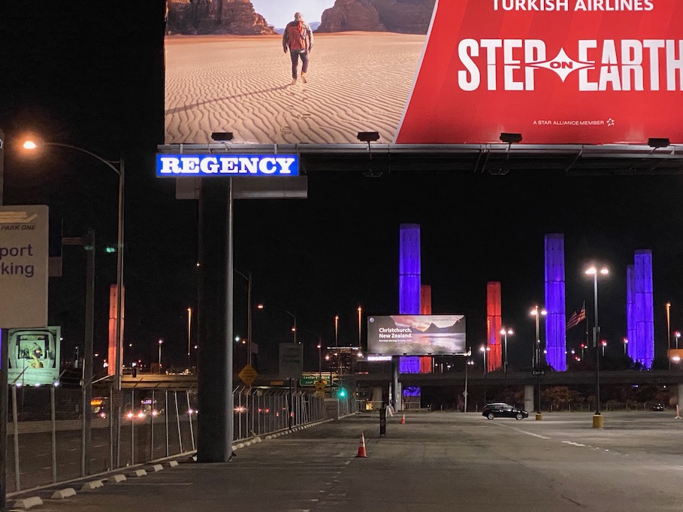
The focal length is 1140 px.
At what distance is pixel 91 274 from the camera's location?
95.6 ft

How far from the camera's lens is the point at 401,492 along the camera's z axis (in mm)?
20625

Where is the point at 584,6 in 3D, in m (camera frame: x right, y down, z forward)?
(5.87, -6.03, 26.93)

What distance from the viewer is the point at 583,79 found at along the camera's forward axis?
26.7 metres

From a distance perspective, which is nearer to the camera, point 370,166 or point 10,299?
point 10,299

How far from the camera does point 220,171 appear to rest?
2763 cm

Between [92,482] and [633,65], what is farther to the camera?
[633,65]

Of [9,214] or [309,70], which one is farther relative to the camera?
[309,70]

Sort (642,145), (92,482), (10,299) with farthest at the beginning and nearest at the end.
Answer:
1. (642,145)
2. (92,482)
3. (10,299)

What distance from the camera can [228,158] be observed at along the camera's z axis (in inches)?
1089

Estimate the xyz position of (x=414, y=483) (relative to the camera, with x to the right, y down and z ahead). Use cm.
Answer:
(146, 453, 2280)

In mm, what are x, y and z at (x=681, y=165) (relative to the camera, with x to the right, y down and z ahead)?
(8379, -2235, 27430)

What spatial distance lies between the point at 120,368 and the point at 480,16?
1349 centimetres

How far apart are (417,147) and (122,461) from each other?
40.5 ft

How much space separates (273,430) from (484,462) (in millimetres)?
25687

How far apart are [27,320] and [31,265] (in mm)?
787

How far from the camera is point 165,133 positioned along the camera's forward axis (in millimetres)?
28167

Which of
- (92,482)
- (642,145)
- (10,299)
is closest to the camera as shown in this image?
(10,299)

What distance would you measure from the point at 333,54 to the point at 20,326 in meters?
13.6

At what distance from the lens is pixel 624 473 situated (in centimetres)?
2541

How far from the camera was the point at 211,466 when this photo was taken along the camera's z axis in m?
28.1

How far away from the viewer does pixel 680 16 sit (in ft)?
88.4

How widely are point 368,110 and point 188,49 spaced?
4734mm
